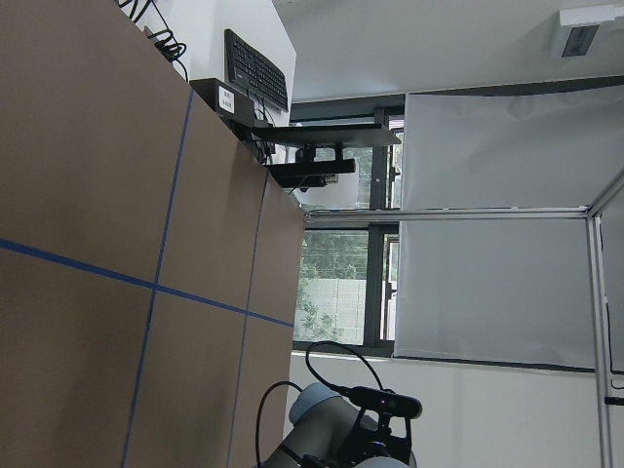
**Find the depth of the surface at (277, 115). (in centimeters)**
157.0 centimeters

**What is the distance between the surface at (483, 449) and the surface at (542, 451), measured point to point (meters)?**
0.278 meters

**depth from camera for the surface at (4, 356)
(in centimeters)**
51.3 centimeters

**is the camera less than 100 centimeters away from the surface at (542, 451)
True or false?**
False

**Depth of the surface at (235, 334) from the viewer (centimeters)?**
108.7 centimeters

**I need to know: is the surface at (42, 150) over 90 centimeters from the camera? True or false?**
False

